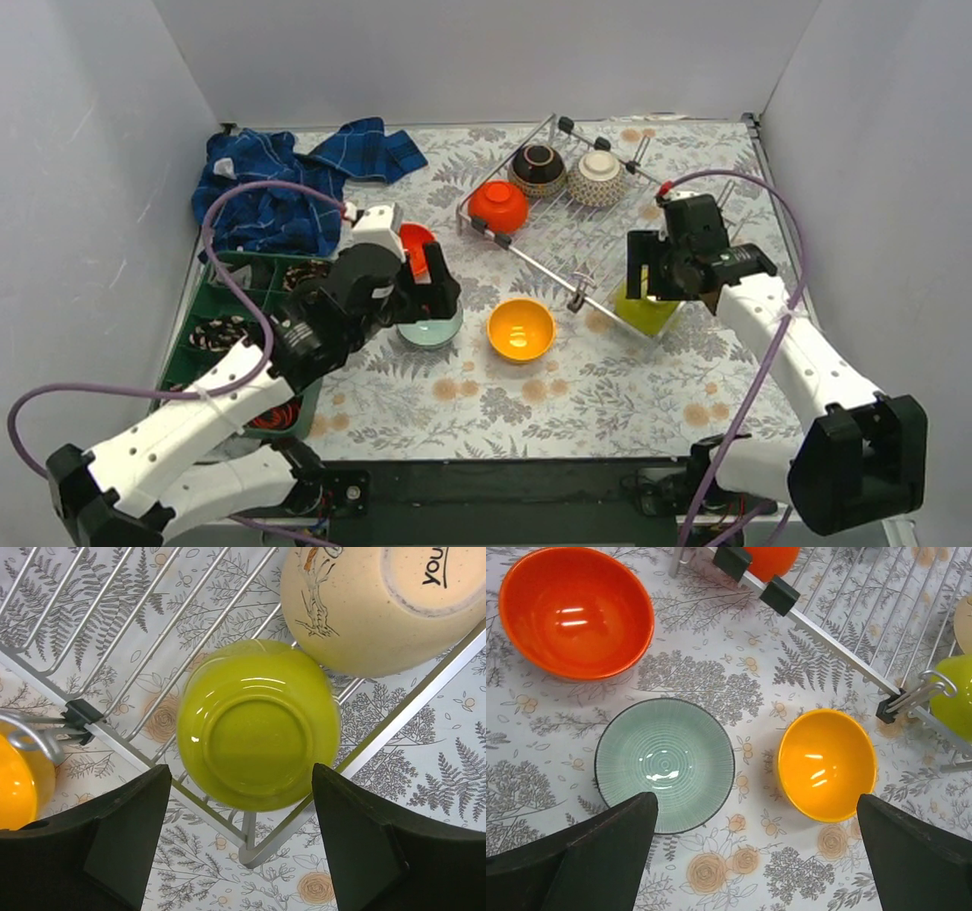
Q: Distance, please: fingertips to the pale mint bowl near (663, 762).
A: 8 in
Q: do i go right to grab the yellow-orange bowl near (825, 763)? True or false?
A: true
Q: The yellow-orange bowl near (825, 763): how far in front of the fingers, along the direction the hand points?
A: 6 in
